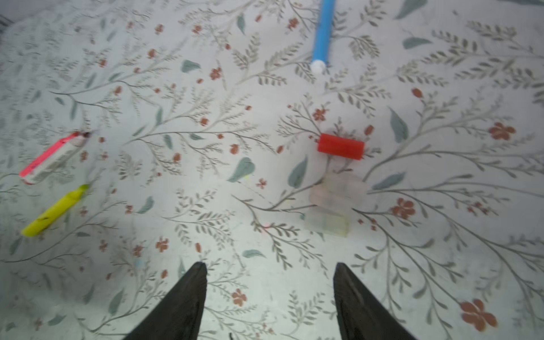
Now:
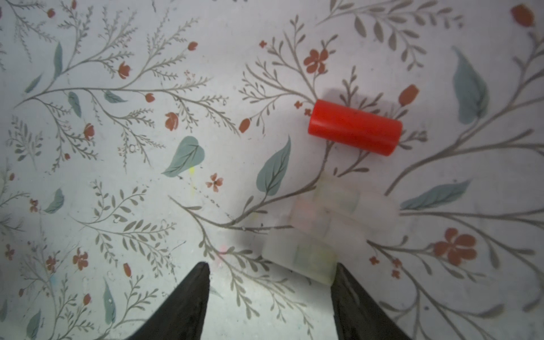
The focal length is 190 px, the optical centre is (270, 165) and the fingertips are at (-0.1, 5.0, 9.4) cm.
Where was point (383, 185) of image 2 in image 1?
[361, 176]
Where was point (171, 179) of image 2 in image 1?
[233, 184]
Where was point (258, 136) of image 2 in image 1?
[288, 154]
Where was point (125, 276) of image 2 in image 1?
[196, 252]
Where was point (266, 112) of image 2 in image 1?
[292, 141]
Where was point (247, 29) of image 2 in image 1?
[280, 99]
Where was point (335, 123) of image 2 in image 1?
[331, 144]
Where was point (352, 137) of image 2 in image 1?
[340, 150]
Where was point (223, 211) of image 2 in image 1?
[267, 200]
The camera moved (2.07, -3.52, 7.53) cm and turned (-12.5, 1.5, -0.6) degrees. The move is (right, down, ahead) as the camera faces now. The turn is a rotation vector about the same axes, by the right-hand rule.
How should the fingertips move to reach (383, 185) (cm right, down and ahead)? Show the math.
Same point in image 1: (361, 176)
Lens distortion: small
With the camera's turn undone = (361, 176) rotated by (12.5, -1.5, 0.6) degrees = (356, 135)
Parallax in y = 135 - 185 = -50 px
Pixels from centre = 135 - 165 = -30 px
Depth = (focal length * move down - pixels from centre * move ahead) / parallax = (190 * (-3.52) - (-30) * 7.53) / (-50) = (-668.8 - (-225.9)) / (-50) = -442.9 / (-50) = 8.9 cm
Right of the camera = (x - centre x) * depth / focal length = (383 - 270) * 8.9 / 190 = 5.3 cm
Down from the camera = (y - centre y) * depth / focal length = (185 - 165) * 8.9 / 190 = 0.9 cm
Offset = (right, down, depth) - fingertips = (5.3, 0.9, 8.9) - (-0.1, 5.0, 9.4) = (5.4, -4.1, -0.5) cm
If I closed now, would that point be between the fingertips? no
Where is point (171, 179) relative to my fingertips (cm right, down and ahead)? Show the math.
Same point in image 1: (233, 184)
Lens distortion: small
With the camera's turn undone = (233, 184) rotated by (12.5, -1.5, 0.6) degrees = (228, 142)
Parallax in x = 228 - 171 = 57 px
Pixels from centre = 228 - 270 = -42 px
Depth = (focal length * move right - pixels from centre * move ahead) / parallax = (190 * 2.07 - (-42) * 7.53) / 57 = (393.3 - (-316.26)) / 57 = 709.56 / 57 = 12.4 cm
Right of the camera = (x - centre x) * depth / focal length = (171 - 270) * 12.4 / 190 = -6.5 cm
Down from the camera = (y - centre y) * depth / focal length = (179 - 165) * 12.4 / 190 = 0.9 cm
Offset = (right, down, depth) - fingertips = (-6.5, 0.9, 12.4) - (-0.1, 5.0, 9.4) = (-6.4, -4.1, 3.0) cm
If I closed now, would that point be between the fingertips? no
